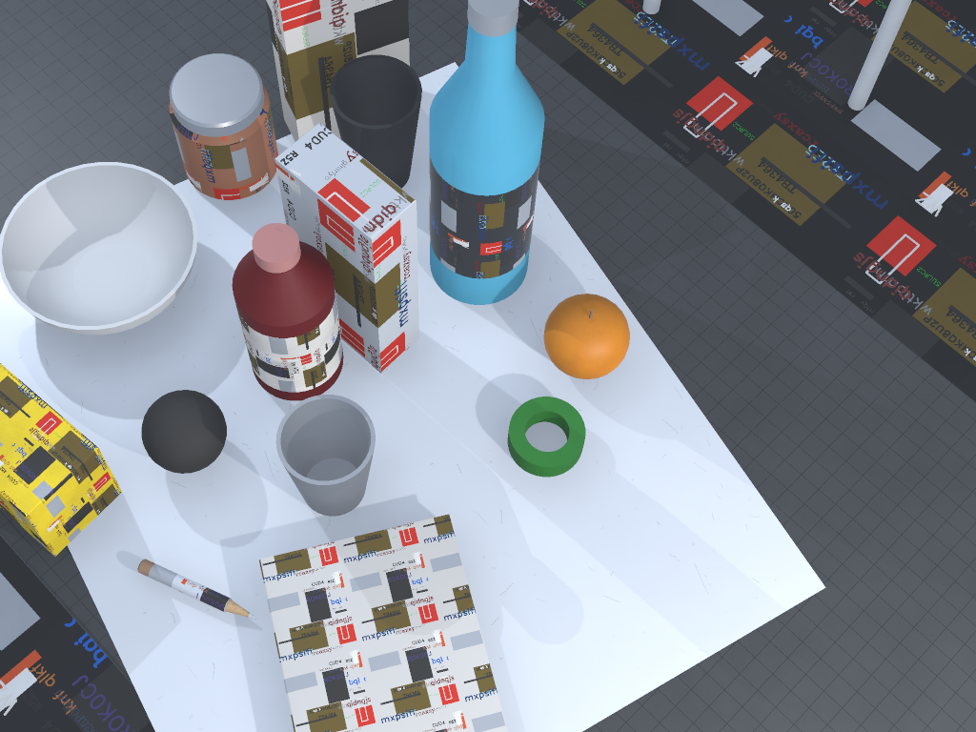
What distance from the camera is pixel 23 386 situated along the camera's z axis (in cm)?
94.4

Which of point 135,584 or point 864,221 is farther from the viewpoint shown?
point 864,221

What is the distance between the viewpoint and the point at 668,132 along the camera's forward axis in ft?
7.449

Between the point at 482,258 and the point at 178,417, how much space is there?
0.242 meters

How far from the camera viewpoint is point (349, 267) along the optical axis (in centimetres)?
93.9

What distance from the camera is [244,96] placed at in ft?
3.393

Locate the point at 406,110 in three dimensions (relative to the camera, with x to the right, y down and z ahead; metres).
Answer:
(-0.063, -0.196, 1.081)

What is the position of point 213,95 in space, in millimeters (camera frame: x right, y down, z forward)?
(-202, -198, 1034)

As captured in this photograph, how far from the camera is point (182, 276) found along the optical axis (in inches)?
40.08

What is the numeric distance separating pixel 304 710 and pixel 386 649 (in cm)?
6.6

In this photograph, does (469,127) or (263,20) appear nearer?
(469,127)

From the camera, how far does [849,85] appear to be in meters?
2.326

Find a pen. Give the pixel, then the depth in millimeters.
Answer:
(191,588), 957 millimeters

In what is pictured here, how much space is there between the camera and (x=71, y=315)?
1.048 metres

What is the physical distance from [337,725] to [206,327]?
0.321 m

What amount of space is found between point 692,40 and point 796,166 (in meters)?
0.292

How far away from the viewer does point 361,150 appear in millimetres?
1052

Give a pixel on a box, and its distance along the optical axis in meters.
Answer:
(356, 240), 0.896 meters

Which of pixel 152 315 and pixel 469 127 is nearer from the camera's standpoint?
pixel 469 127
